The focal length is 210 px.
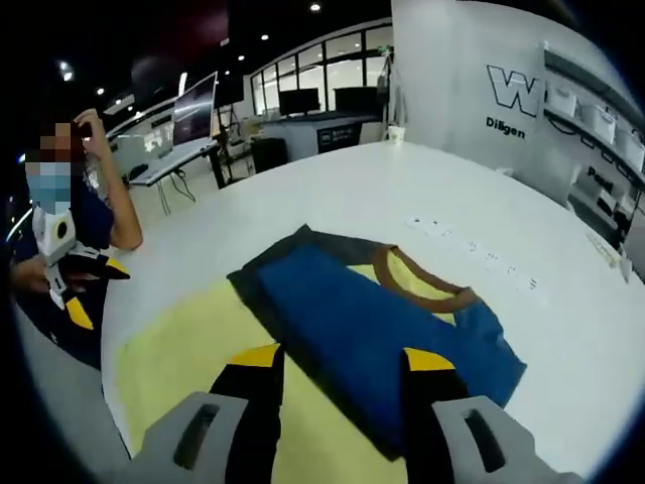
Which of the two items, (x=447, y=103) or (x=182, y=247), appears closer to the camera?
(x=182, y=247)

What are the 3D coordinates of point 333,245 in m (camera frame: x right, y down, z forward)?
(0.000, -0.008, 0.264)

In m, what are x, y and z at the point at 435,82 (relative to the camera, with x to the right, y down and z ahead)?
(1.000, -1.658, 1.401)

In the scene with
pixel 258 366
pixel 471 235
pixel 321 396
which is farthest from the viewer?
pixel 471 235

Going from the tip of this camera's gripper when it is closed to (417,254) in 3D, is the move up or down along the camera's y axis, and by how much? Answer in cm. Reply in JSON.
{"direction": "up", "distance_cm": 5.3}

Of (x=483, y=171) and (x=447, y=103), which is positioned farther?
(x=447, y=103)

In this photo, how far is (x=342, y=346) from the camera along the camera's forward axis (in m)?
0.16

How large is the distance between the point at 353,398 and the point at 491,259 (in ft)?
0.77

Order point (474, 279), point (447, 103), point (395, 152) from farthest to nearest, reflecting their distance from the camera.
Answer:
point (447, 103) → point (395, 152) → point (474, 279)

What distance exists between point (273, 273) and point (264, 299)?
0.122ft

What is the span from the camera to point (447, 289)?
0.20m

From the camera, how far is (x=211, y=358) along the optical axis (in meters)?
0.16

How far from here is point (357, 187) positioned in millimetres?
392

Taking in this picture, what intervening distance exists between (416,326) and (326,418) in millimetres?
108

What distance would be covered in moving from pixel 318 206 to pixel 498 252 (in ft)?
0.94

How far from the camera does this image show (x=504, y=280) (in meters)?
0.20

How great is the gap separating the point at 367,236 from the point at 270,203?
0.660 ft

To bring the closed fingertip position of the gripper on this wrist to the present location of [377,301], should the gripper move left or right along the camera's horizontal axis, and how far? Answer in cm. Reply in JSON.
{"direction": "right", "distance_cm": 3.0}

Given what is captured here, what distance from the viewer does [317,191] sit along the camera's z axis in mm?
393

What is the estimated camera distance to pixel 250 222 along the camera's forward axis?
0.33 metres

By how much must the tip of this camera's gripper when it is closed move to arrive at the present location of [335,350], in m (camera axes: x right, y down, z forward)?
(-0.010, 0.024, 0.032)

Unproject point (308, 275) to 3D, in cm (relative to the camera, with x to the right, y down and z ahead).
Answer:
(-2.6, 2.5, 22.7)

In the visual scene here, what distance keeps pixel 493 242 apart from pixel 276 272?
11.74 inches

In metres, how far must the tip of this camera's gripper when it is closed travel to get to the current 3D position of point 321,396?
0.06

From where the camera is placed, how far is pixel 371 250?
252 mm

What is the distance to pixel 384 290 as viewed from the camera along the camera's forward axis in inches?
8.05

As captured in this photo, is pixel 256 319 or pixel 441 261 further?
pixel 441 261
